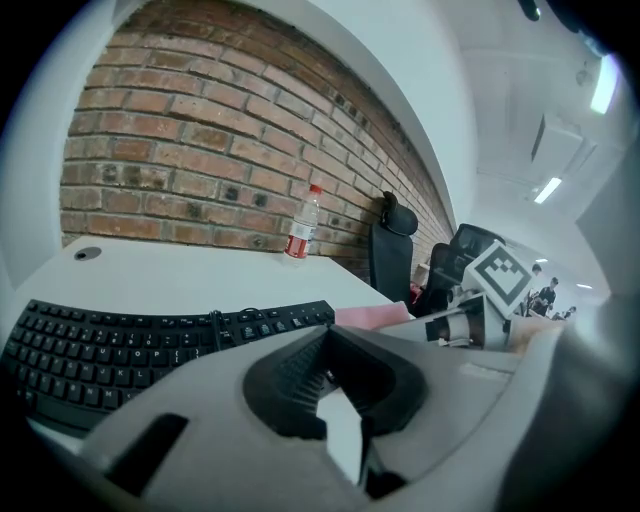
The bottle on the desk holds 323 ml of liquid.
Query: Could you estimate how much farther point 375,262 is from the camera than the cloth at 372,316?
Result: approx. 34.5cm
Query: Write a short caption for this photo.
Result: A gripper's view of a desk in a brick-walled office.
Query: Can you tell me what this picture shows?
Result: It is a wide-angle view over a gripper of a white desk by a brick wall, with dark office chairs and a few people in the background.
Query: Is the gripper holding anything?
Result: No, the gripper doesn't appear to be holding anything.
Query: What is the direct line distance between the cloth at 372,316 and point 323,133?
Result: approx. 52.4cm
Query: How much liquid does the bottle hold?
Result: 323 ml
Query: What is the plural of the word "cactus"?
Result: The plural of "cactus" is "cacti" or "cactuses".
